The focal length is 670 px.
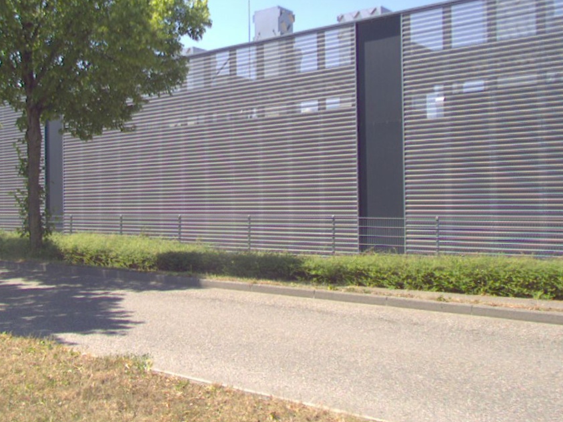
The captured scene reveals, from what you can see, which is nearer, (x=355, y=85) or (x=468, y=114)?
(x=468, y=114)

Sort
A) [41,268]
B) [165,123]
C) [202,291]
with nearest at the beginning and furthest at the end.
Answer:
[202,291] → [41,268] → [165,123]

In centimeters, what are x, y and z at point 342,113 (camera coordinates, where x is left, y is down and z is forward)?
(-193, -314, 2270)

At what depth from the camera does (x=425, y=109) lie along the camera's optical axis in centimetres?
2121

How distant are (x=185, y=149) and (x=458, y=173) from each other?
35.1 feet

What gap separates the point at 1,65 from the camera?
45.8 ft

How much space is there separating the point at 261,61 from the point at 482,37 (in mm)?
7608

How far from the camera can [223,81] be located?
2546 cm

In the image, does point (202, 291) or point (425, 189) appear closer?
point (202, 291)

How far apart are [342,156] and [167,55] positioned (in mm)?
10625

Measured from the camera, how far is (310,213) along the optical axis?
23.4 metres

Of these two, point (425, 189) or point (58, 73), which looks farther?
point (425, 189)

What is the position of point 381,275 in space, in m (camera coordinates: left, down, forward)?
(-1.85, 1.21, 13.48)

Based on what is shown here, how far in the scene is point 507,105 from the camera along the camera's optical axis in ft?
65.6

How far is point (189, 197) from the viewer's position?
26355 mm

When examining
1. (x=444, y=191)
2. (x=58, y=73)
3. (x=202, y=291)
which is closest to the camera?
(x=202, y=291)

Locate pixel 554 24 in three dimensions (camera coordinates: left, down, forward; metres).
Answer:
(-7.20, -4.90, 19.38)

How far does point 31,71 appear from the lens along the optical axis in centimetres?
1406

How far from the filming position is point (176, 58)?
1327 centimetres

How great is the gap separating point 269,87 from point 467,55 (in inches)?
266

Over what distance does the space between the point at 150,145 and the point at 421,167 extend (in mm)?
11491

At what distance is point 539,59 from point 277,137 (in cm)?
849

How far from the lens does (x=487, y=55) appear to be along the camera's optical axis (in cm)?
2022
